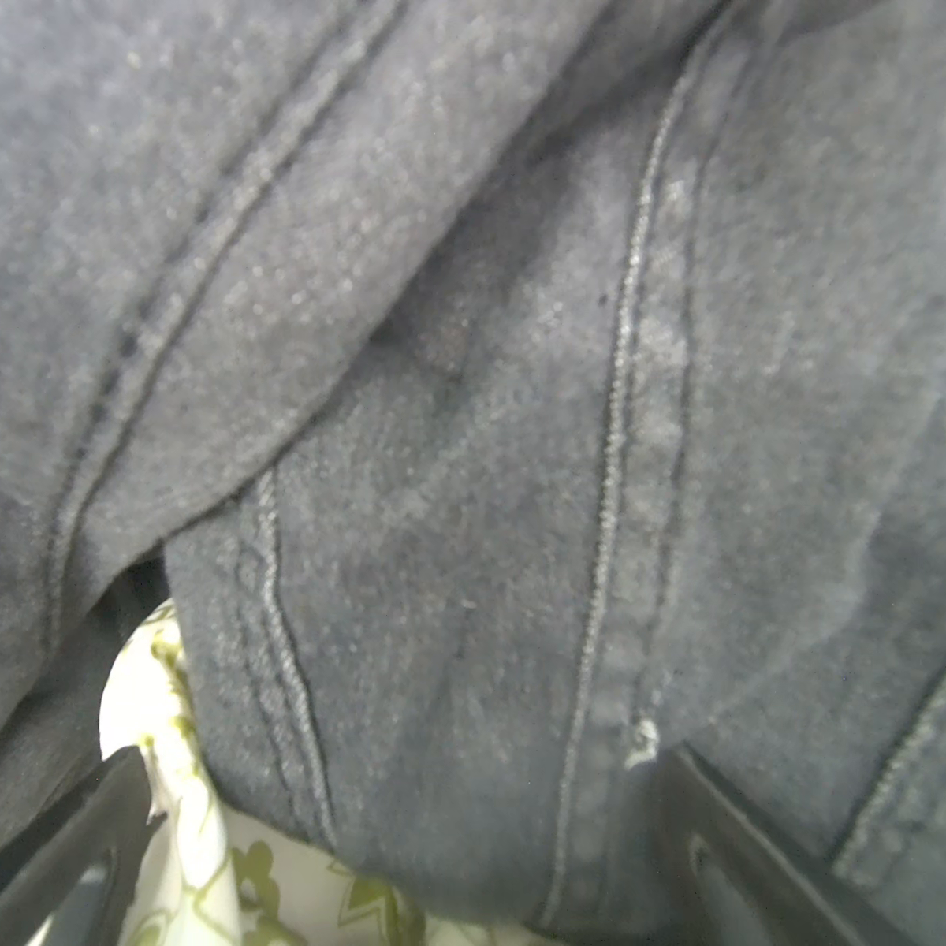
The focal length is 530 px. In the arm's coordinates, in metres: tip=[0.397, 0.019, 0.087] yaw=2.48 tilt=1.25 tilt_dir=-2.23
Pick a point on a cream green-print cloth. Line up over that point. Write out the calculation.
Cream green-print cloth: at (220, 908)
Where the gripper would land: (399, 774)
Gap right in the image ≈ -0.028 m
Gap up in the image ≈ -0.017 m
Image right, in the arm's axes = (cos(yaw), sin(yaw)) = (cos(2.48), sin(2.48)) = (-0.789, 0.614)
Image up, in the arm's axes = (-sin(yaw), cos(yaw)) = (-0.614, -0.789)
Move = gap right × image right + gap up × image up = -0.028 × (-0.789, 0.614) + (-0.017) × (-0.614, -0.789) = (0.033, -0.004) m
New position = tip + move = (0.397, 0.019) + (0.033, -0.004) = (0.430, 0.015) m
Distance to move = √(0.033² + (-0.004)²) = 0.033 m
Lined up already (within 0.02 m)? 0.033 ≥ 0.02, so no
